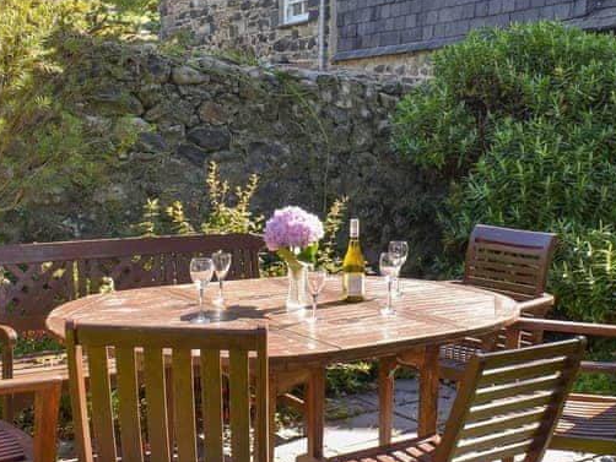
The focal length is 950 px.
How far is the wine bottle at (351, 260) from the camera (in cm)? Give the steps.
Edges: (353, 218), (353, 302)
True size ≈ 36.3 cm
Size in the image = 302 − 218 = 84 px
Distance = focal length × true size ÷ size in the image = 950 × 36.3 ÷ 84 = 410.5 cm
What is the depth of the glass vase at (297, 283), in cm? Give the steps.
Edges: (296, 255), (296, 311)
True size ≈ 23.0 cm
Size in the image = 311 − 255 = 56 px
Distance = focal length × true size ÷ size in the image = 950 × 23.0 ÷ 56 = 390.2 cm
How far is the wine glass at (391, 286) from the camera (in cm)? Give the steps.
Edges: (389, 252), (389, 315)
True size ≈ 26.5 cm
Size in the image = 315 − 252 = 63 px
Distance = focal length × true size ÷ size in the image = 950 × 26.5 ÷ 63 = 399.6 cm
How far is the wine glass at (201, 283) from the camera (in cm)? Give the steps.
Edges: (201, 256), (201, 323)
True size ≈ 25.2 cm
Size in the image = 323 − 256 = 67 px
Distance = focal length × true size ÷ size in the image = 950 × 25.2 ÷ 67 = 357.3 cm
